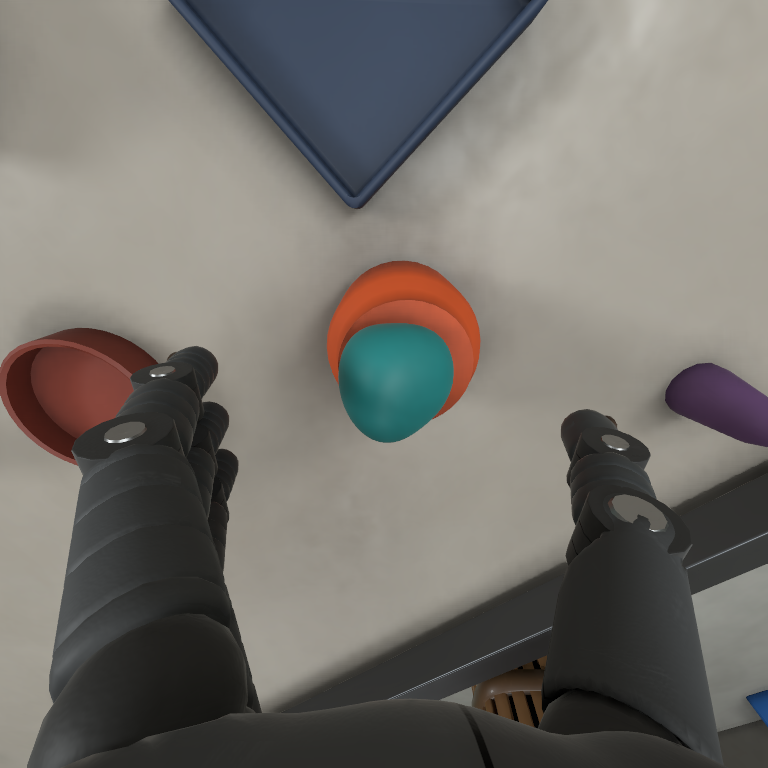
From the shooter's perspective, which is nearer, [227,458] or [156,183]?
[227,458]

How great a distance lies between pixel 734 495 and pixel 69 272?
1.784 ft

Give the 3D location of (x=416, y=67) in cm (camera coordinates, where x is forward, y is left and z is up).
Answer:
(17.1, -1.7, 16.2)

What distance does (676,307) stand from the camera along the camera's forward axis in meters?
0.232

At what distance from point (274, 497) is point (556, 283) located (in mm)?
293

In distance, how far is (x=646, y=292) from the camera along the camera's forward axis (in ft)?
0.747

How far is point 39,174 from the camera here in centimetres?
20.0

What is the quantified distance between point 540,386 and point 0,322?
1.314 feet

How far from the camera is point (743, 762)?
89.43 inches

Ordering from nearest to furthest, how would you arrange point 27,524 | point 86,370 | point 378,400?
1. point 378,400
2. point 86,370
3. point 27,524

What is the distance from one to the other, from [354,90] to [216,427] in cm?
18.4

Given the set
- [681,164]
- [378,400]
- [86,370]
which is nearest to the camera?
[378,400]

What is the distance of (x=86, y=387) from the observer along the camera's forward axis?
254mm

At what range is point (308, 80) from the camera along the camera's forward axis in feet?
0.570

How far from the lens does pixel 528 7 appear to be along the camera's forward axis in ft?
0.488

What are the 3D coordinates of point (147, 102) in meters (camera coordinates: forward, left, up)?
(0.185, 0.131, 0.155)

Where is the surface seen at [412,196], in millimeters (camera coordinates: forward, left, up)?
(204, -17, 114)

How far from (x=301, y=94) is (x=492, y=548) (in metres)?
0.392

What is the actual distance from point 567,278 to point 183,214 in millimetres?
251

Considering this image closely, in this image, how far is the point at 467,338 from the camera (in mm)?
166

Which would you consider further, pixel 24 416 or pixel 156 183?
pixel 24 416

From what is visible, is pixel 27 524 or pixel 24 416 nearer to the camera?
pixel 24 416

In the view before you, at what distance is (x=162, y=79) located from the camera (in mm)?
180
